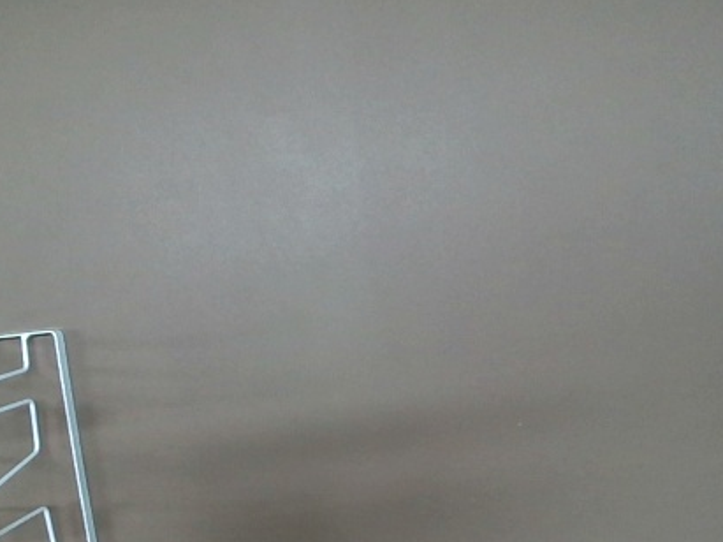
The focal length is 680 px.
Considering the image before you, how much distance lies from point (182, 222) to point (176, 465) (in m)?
0.191

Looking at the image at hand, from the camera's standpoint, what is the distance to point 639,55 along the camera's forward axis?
54.5 centimetres

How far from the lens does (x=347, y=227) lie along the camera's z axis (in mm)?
530

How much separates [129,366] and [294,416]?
13.6cm

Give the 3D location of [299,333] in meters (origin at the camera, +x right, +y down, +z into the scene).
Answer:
(-0.048, 0.049, 0.527)

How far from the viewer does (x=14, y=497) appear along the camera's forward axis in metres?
0.511

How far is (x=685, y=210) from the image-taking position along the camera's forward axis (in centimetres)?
54.5

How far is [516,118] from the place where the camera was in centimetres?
53.9

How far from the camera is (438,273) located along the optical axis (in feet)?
1.751

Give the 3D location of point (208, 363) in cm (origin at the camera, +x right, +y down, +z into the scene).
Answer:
(-12.0, 7.2, 52.3)

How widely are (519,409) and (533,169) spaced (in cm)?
18.4

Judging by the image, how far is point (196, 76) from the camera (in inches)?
20.69

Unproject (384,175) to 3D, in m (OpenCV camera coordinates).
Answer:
(0.016, -0.072, 0.532)

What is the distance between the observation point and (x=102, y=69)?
521 mm

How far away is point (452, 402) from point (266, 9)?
33.1cm

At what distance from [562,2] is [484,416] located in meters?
0.318

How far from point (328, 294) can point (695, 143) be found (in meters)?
0.302

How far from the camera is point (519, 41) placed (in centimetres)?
54.0
